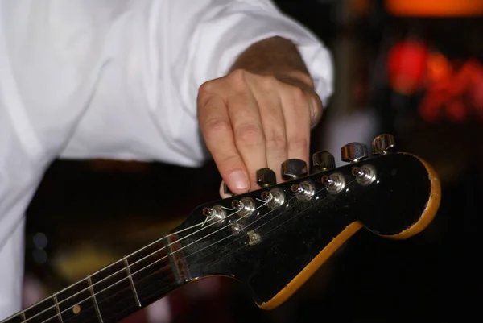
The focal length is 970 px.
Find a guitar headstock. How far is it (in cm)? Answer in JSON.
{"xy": [307, 219], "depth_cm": 66.6}
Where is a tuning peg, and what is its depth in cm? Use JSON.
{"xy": [353, 152], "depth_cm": 63.7}
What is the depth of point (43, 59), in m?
0.927
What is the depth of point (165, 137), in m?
0.951
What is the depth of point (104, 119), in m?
0.962
